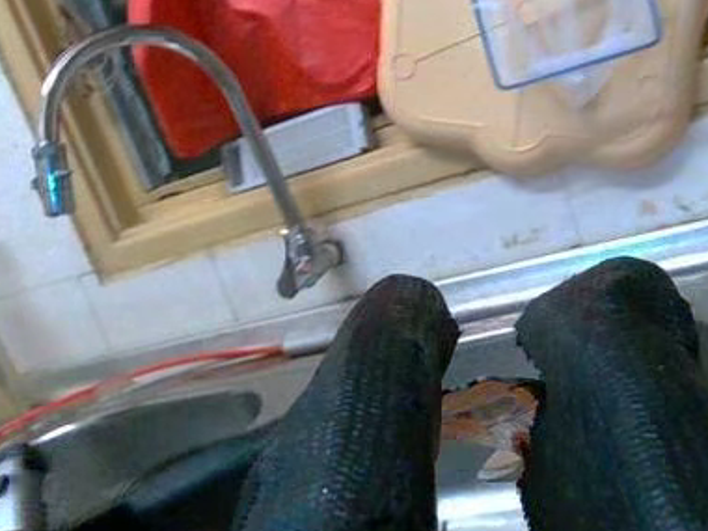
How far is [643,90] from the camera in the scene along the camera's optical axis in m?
0.542

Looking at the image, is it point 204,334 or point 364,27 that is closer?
point 364,27

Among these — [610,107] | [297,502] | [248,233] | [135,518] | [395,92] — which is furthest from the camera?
[248,233]

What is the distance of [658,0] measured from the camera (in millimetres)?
519

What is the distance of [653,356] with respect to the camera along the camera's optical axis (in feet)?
0.231

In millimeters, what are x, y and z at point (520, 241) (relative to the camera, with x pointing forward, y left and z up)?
(642, -145, 21)

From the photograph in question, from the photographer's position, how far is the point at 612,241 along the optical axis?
0.603 m

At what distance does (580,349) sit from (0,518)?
0.169m

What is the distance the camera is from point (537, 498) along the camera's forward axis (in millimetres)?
81

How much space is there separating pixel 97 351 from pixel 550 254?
1.777ft

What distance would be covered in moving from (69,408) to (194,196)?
0.260m

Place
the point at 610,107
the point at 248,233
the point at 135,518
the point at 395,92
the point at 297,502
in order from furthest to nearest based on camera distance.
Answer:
the point at 248,233, the point at 395,92, the point at 610,107, the point at 135,518, the point at 297,502

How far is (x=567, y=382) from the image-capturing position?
7.7 centimetres

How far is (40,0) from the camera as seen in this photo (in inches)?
32.32

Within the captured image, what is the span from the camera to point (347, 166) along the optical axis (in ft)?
2.323

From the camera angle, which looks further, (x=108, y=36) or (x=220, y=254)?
(x=220, y=254)

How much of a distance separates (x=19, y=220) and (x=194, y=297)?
0.235 meters

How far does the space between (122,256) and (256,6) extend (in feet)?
1.014

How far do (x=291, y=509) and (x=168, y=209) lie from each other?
80.5 cm

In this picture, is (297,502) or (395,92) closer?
(297,502)

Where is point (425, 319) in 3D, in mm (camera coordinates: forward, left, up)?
(90, -9, -6)

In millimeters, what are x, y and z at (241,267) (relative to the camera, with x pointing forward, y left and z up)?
(779, 113, -1)

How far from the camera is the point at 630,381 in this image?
67 millimetres
